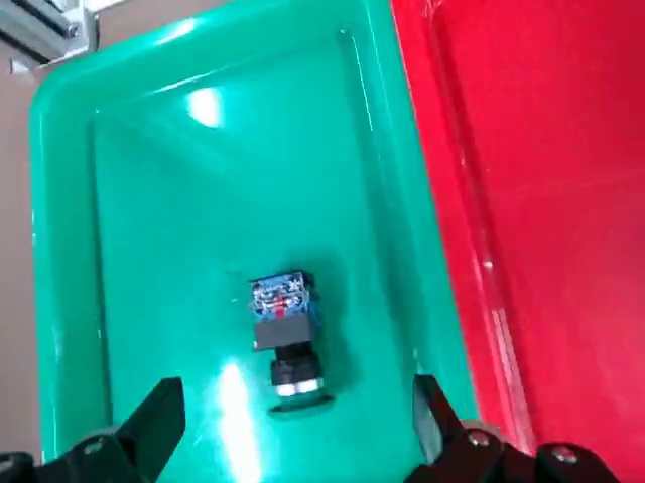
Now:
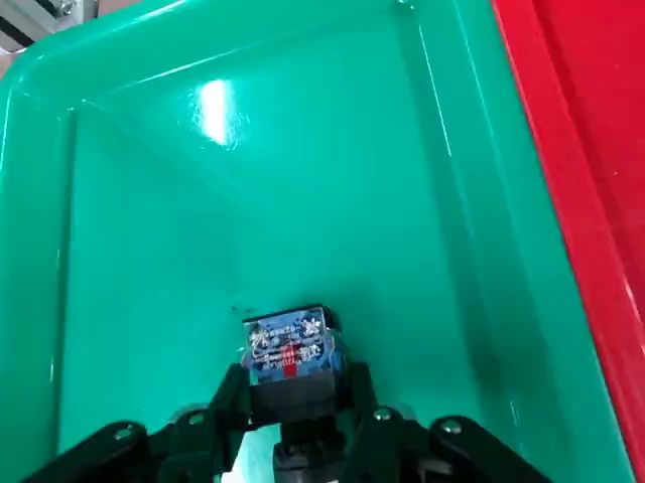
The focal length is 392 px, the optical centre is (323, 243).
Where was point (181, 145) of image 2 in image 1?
[181, 147]
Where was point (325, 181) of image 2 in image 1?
[291, 174]
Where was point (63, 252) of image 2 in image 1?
[96, 233]
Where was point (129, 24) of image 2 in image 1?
[132, 53]
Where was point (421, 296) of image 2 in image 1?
[360, 255]
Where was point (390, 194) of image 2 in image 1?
[338, 183]
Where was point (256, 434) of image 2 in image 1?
[250, 354]
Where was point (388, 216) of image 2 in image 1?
[337, 199]
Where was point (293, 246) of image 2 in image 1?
[270, 223]
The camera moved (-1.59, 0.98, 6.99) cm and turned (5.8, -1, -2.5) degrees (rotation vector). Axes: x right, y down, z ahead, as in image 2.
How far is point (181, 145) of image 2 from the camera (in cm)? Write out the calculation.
Same point in image 1: (181, 147)
Lens distortion: small
Without the rotation = (181, 147) rotated by (-5.8, 1, 2.5) degrees = (195, 183)
Disparity in y = 183 − 145 = 38 px
Pixels from centre = 183 − 243 = -60 px
Depth = (focal length × move down − pixels from centre × move ahead) ÷ disparity = (392 × 0.98 − (-60) × 6.99) ÷ 38 = (384.16 − (-419.4)) ÷ 38 = 803.56 ÷ 38 = 21.1 cm
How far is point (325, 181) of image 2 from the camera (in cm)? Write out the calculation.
Same point in image 1: (291, 174)
Lens distortion: small
Without the rotation = (291, 174) rotated by (-5.8, 1, 2.5) degrees = (300, 213)
Disparity in y = 213 − 181 = 32 px
Pixels from centre = 213 − 243 = -30 px
Depth = (focal length × move down − pixels from centre × move ahead) ÷ disparity = (392 × 0.98 − (-30) × 6.99) ÷ 32 = (384.16 − (-209.7)) ÷ 32 = 593.86 ÷ 32 = 18.6 cm
